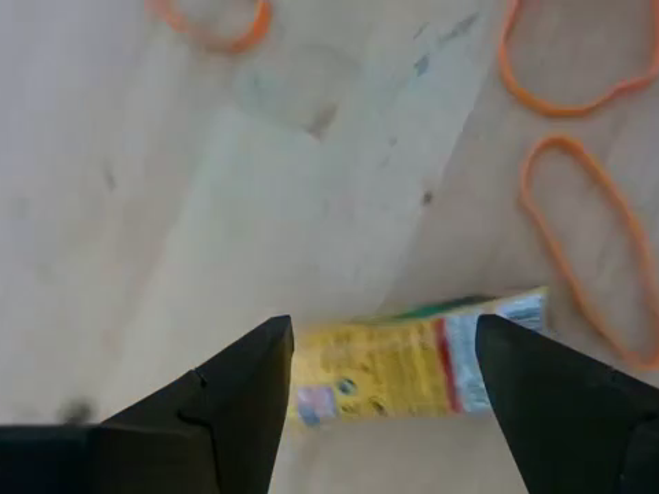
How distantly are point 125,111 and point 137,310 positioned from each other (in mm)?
88

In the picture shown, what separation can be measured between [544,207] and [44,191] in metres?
0.215

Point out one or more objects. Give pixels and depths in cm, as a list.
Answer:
- yellow packet (418, 362): 13.8 cm

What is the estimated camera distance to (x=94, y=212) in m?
0.202

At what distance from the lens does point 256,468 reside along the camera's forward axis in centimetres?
7.7

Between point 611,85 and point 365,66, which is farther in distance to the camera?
point 365,66

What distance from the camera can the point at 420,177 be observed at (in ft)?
0.527

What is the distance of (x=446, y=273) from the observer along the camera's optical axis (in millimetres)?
155

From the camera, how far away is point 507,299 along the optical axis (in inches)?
5.44

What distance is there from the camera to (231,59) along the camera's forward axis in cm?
18.7

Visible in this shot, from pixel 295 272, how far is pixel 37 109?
0.503 ft

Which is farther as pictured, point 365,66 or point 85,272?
point 85,272

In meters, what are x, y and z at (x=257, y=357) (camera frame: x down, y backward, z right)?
(0.020, -0.080, -0.013)

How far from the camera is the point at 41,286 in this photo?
0.680 feet

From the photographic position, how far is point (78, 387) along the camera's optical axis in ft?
0.646

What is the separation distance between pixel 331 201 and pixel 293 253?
2.5 centimetres

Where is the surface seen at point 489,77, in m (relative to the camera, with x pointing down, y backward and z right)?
(-0.061, -0.157, 0.057)

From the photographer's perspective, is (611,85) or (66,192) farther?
(66,192)
